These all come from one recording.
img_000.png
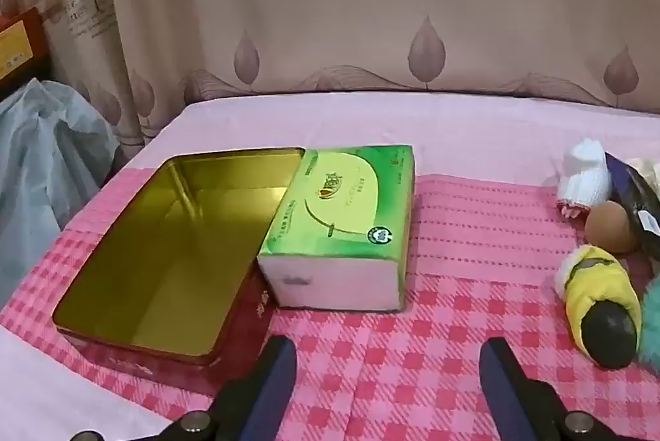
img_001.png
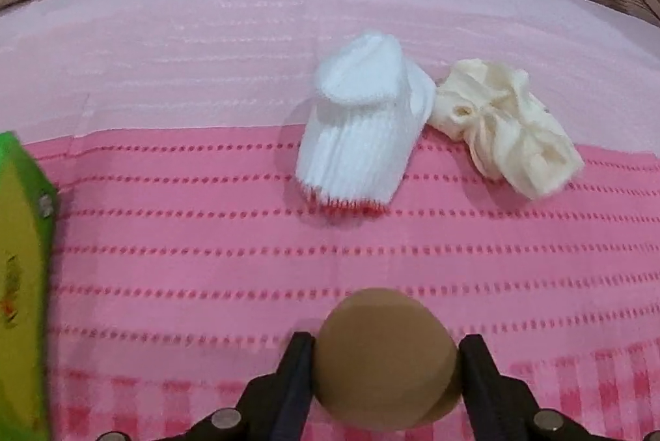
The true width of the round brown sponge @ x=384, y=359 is 4.0 cm.
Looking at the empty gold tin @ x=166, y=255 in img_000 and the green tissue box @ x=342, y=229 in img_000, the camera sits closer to the green tissue box.
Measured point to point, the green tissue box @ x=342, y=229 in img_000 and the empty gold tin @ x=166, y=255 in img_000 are 21.9 cm apart.
